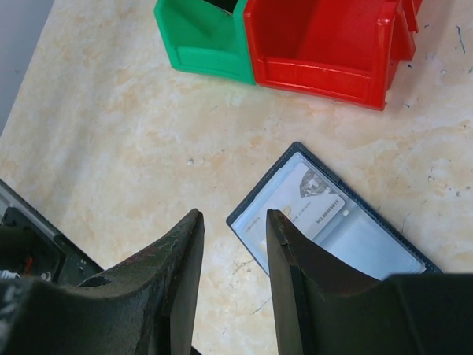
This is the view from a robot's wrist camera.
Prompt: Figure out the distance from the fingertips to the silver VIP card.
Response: Distance is 151 millimetres.

